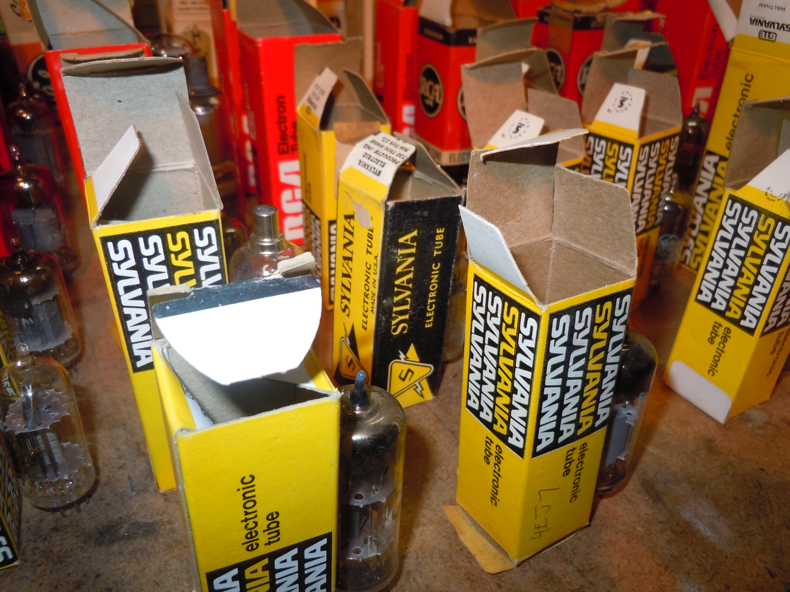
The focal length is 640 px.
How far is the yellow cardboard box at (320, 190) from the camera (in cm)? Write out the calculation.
Edge pixels: (318, 45), (332, 309)
Physical size ≈ 10.7 cm
Apparent size = √((332 - 318)² + (309 - 45)²) = 264 px
Depth = focal length · physical size / apparent size = 640 · 10.7 / 264 = 25.9 cm
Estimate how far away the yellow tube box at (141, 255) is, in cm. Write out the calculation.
Edge pixels: (94, 62), (174, 486)
Physical size ≈ 11.2 cm
Apparent size = √((174 - 94)² + (486 - 62)²) = 431 px
Depth = focal length · physical size / apparent size = 640 · 11.2 / 431 = 16.6 cm
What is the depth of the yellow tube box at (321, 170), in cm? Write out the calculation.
Edge pixels: (313, 45), (332, 308)
Physical size ≈ 10.6 cm
Apparent size = √((332 - 313)² + (308 - 45)²) = 264 px
Depth = focal length · physical size / apparent size = 640 · 10.6 / 264 = 25.7 cm
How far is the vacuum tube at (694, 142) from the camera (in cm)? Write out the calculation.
Edge pixels: (699, 103), (682, 190)
Physical size ≈ 5.5 cm
Apparent size = √((699 - 682)² + (190 - 103)²) = 89 px
Depth = focal length · physical size / apparent size = 640 · 5.5 / 89 = 39.6 cm
